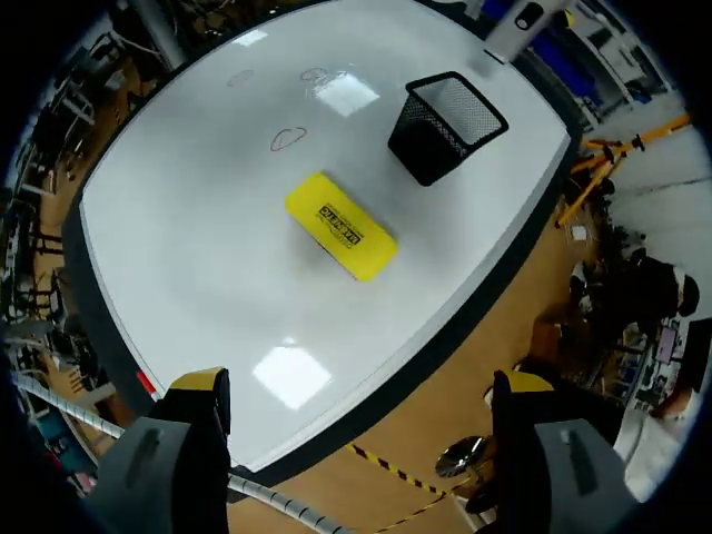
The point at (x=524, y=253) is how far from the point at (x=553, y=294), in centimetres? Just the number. 140.7
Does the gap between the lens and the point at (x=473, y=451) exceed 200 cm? No.
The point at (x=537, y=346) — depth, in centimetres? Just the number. 108.7
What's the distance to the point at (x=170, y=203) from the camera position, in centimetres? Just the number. 20.8
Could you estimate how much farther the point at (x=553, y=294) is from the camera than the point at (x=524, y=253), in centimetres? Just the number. 91.2
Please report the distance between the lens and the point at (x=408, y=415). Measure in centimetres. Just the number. 103.7
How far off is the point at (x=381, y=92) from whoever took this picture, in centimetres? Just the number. 24.3
